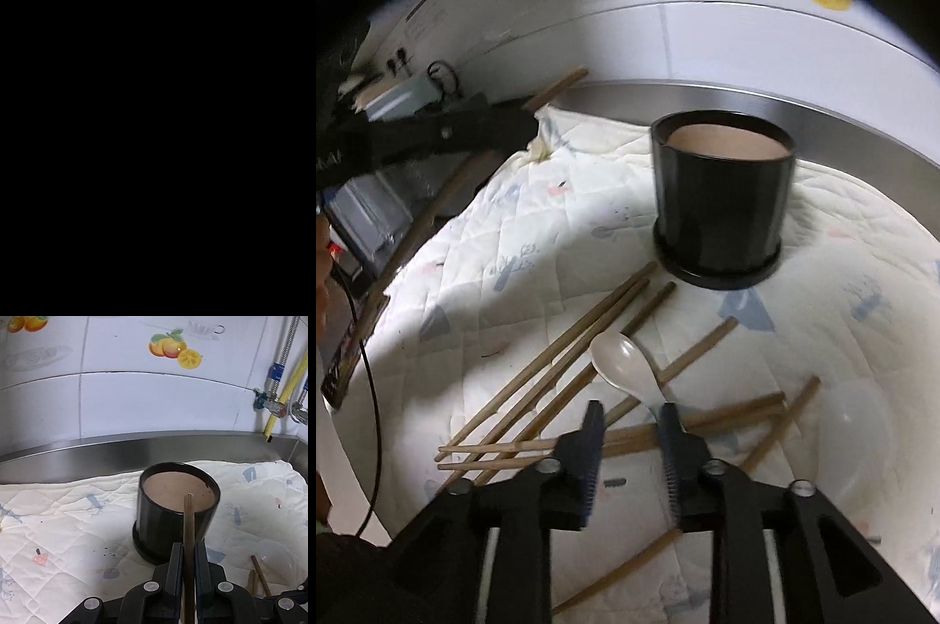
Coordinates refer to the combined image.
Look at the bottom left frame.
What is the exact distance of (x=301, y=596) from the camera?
0.413 feet

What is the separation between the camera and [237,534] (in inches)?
12.45

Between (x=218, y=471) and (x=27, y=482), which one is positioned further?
(x=218, y=471)

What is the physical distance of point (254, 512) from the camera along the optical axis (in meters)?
0.366

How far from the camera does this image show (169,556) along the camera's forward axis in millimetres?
249

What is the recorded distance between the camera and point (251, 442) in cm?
44.8

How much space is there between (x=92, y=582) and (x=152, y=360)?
13.27 inches

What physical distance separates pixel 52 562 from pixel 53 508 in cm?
10.3

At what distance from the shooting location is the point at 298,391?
1.318 ft

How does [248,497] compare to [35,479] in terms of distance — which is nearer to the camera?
[35,479]

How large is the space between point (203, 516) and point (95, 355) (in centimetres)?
26.9

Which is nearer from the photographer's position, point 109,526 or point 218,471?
point 109,526

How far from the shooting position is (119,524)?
31.3 centimetres

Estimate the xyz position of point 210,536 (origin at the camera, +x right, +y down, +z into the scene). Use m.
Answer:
(0.095, 0.113, 0.309)

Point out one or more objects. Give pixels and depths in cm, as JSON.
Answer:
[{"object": "black round holder", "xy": [172, 513], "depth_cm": 20.3}, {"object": "steel backsplash", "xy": [94, 451], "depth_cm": 30.8}, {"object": "white quilted cloth", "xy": [62, 530], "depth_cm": 28.8}, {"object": "dark wooden chopstick", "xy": [189, 530], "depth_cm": 11.9}]

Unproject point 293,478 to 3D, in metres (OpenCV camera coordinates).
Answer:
(0.408, 0.015, 0.475)

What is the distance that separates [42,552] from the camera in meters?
0.248

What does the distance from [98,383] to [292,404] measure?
47.9 cm
